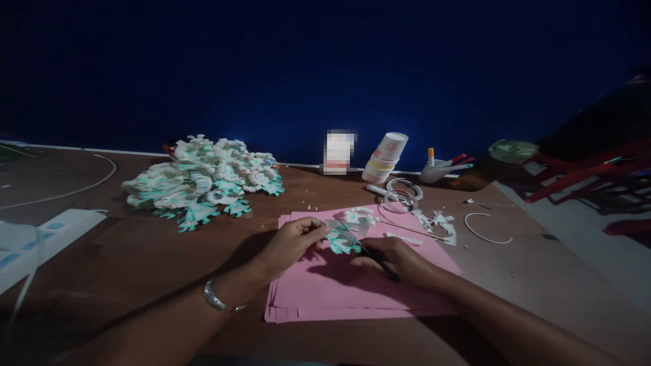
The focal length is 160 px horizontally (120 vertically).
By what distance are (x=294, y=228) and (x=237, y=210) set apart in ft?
0.61

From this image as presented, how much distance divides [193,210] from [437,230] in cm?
52.7

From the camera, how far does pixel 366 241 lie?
0.26 metres

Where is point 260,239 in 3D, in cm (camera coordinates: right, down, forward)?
(-11.7, 14.3, 31.9)

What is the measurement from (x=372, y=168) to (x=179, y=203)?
464mm

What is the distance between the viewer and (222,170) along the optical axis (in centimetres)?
35.5

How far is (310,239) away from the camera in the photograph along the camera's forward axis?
0.24 meters

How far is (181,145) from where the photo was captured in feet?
1.09

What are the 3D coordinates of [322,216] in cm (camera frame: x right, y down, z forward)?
(0.7, 9.6, 37.1)

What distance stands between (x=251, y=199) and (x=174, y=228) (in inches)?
6.30

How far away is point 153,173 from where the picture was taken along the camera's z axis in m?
0.33

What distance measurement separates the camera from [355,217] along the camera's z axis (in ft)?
1.21

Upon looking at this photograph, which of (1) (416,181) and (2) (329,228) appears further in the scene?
(1) (416,181)

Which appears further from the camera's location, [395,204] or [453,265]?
[395,204]

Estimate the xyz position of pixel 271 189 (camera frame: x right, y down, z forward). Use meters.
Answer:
(-0.124, 0.015, 0.420)

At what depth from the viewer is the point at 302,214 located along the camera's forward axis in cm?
37.3

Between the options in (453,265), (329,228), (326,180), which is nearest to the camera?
(329,228)

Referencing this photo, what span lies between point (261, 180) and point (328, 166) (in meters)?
0.20

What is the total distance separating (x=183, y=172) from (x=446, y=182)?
692mm

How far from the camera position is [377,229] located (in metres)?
0.36

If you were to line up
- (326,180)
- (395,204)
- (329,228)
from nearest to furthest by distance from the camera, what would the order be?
(329,228), (395,204), (326,180)

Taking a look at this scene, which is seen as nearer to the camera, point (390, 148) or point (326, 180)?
point (390, 148)

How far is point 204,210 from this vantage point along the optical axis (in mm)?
345
